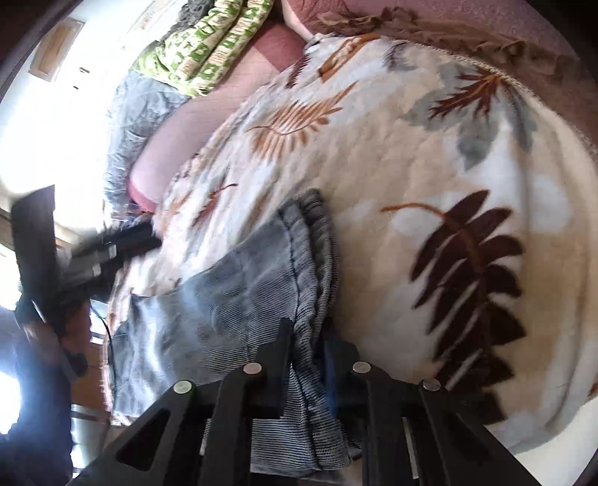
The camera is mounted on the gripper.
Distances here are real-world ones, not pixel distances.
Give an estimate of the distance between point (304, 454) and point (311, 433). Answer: ~14 millimetres.
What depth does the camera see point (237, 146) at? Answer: ~327 millimetres.
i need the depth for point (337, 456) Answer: ~84 millimetres.
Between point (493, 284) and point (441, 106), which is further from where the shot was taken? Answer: Point (441, 106).
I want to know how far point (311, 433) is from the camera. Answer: ~93 millimetres.
